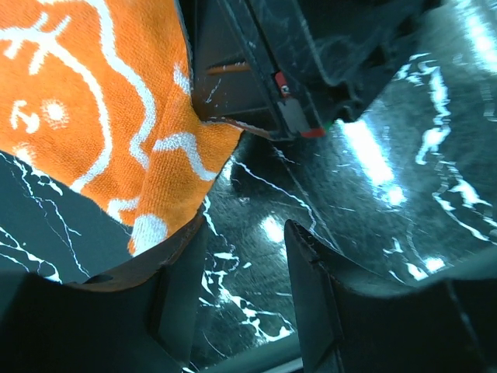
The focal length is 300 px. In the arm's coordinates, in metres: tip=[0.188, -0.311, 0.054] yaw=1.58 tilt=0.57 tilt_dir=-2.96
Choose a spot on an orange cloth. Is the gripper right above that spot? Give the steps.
Orange cloth: at (97, 112)
Spot straight below the gripper: (253, 200)
Gap right in the image ≈ -0.084 m
Gap up in the image ≈ 0.053 m
Image right, in the arm's axes = (cos(yaw), sin(yaw)) = (cos(1.58), sin(1.58)) = (-0.009, 1.000)
Image up, in the arm's axes = (-sin(yaw), cos(yaw)) = (-1.000, -0.009)
Move = gap right × image right + gap up × image up = -0.084 × (-0.009, 1.000) + 0.053 × (-1.000, -0.009) = (-0.052, -0.084) m
Target = tip + move = (0.188, -0.311) + (-0.052, -0.084) = (0.136, -0.395) m
Length of the move = √((-0.052)² + (-0.084)²) = 0.099 m
Lined up (within 0.02 m)? 0.099 ≥ 0.02, so no
